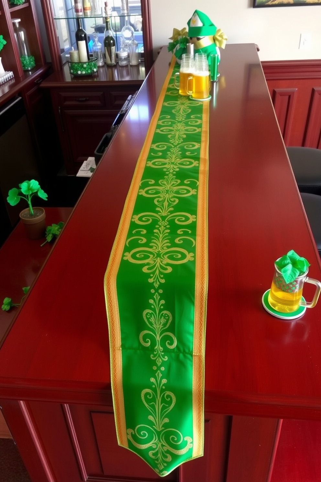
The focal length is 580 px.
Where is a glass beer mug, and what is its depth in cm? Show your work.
Location: (201, 78)
Edges: (201, 53), (201, 99)
Apparent size = 99 - 53 = 46 px
Real size ≈ 16.6 cm
Depth = focal length * real size / apparent size = 580 * 16.6 / 46 = 209.3 cm
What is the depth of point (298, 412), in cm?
124.7
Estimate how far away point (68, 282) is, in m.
1.41
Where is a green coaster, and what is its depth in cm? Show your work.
Location: (279, 313)
Edges: (261, 303), (301, 315)
Apparent size = sqrt((301 - 261)^2 + (315 - 303)^2) = 42 px
Real size ≈ 9.4 cm
Depth = focal length * real size / apparent size = 580 * 9.4 / 42 = 129.8 cm
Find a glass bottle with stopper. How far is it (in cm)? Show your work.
Location: (23, 46)
Edges: (15, 18), (29, 70)
Apparent size = sqrt((29 - 15)^2 + (70 - 18)^2) = 54 px
Real size ≈ 27.9 cm
Depth = focal length * real size / apparent size = 580 * 27.9 / 54 = 299.7 cm
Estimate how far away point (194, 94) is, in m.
2.14
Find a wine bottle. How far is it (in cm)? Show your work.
Location: (109, 44)
Edges: (105, 2), (111, 65)
Apparent size = sqrt((111 - 105)^2 + (65 - 2)^2) = 63 px
Real size ≈ 33.2 cm
Depth = focal length * real size / apparent size = 580 * 33.2 / 63 = 305.7 cm
